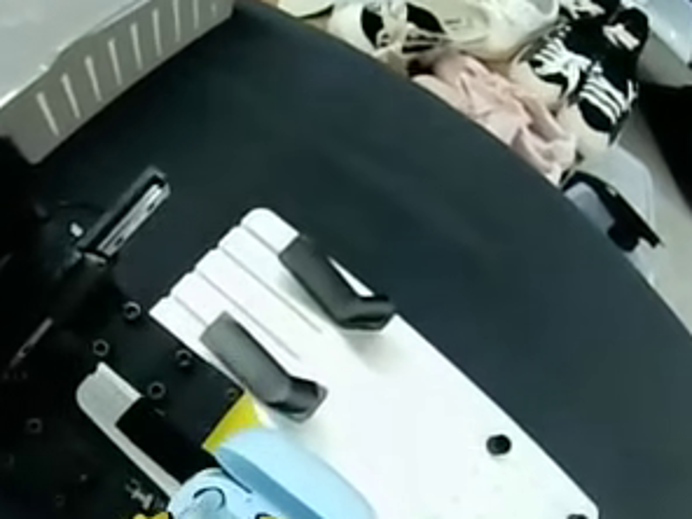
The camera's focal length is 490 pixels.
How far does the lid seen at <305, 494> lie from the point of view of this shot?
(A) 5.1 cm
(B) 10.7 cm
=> (B) 10.7 cm
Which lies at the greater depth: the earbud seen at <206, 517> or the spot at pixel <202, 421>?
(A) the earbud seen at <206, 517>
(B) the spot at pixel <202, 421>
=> (B) the spot at pixel <202, 421>
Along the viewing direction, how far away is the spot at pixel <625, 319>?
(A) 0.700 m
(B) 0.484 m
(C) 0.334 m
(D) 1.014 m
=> (C) 0.334 m
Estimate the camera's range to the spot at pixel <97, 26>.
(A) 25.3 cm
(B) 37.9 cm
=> (A) 25.3 cm
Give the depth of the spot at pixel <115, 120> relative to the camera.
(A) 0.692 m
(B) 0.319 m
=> (B) 0.319 m
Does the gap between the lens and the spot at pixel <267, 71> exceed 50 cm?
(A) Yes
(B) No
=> (B) No
